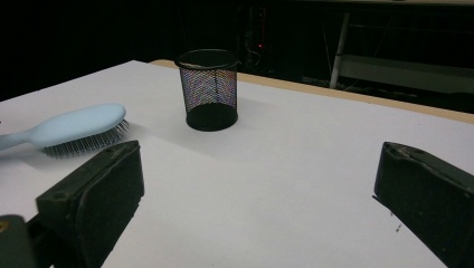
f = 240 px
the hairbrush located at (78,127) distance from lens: 30.7 centimetres
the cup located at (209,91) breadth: 7.5 centimetres
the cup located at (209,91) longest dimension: 12.6 centimetres
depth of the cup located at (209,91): 32.5 centimetres
